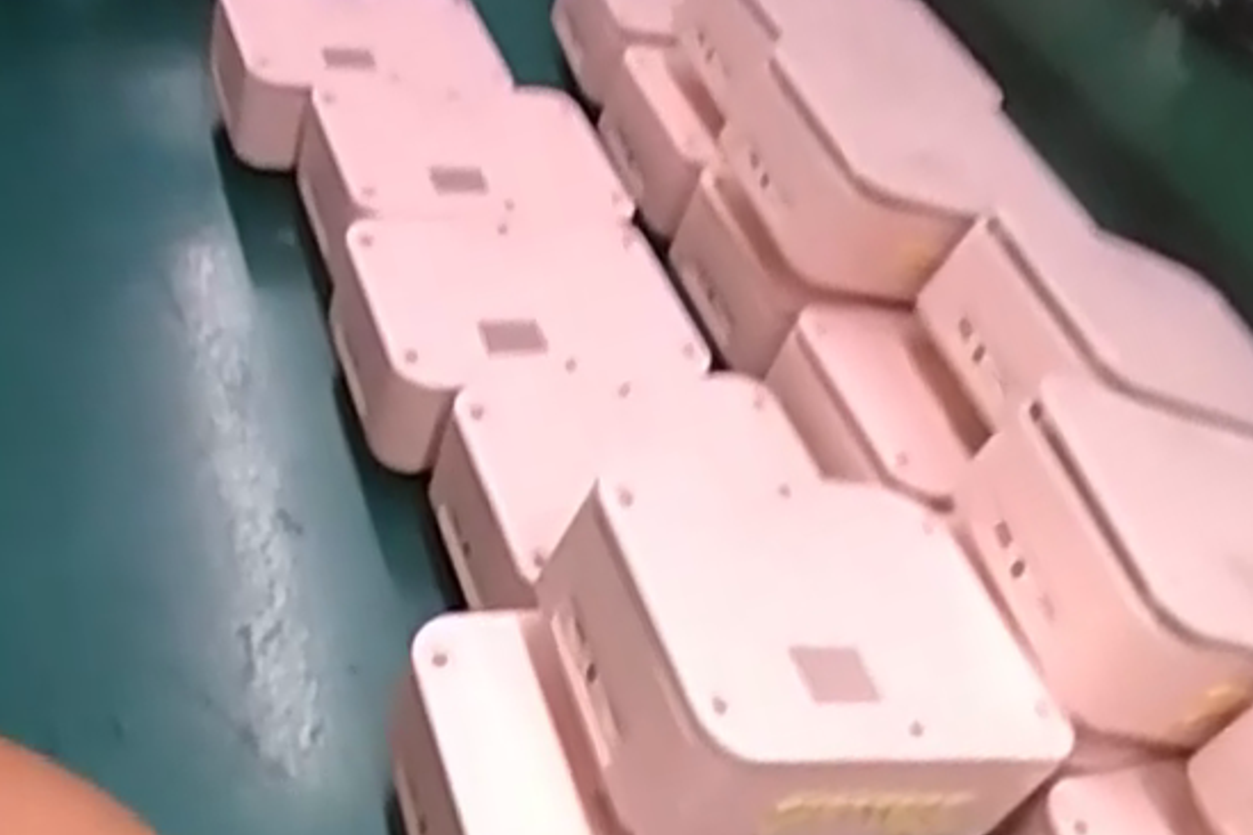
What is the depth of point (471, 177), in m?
0.626
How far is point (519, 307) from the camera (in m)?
0.558
